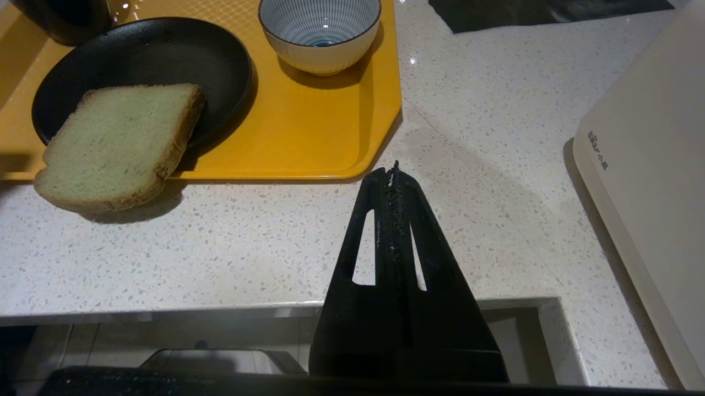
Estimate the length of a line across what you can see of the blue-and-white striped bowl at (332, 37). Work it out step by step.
Real span ≈ 9.4 cm
Edge pixels: (266, 37), (375, 37)
Span in pixels = 375 - 266 = 109 px
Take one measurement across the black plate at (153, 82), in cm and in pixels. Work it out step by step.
Real span ≈ 20.0 cm
Edge pixels: (45, 77), (252, 88)
Span in pixels = √((252 - 45)² + (88 - 77)²) = 207 px
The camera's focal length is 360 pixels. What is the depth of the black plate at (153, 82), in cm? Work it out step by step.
Depth = focal length × real span / span in pixels = 360 × 20.0 / 207 = 34.8 cm
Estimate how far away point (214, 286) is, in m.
0.246
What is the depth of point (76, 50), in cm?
34.9
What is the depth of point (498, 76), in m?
0.347
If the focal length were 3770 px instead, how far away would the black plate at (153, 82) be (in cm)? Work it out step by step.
Depth = focal length × real span / span in pixels = 3770 × 20.0 / 207 = 364.3 cm
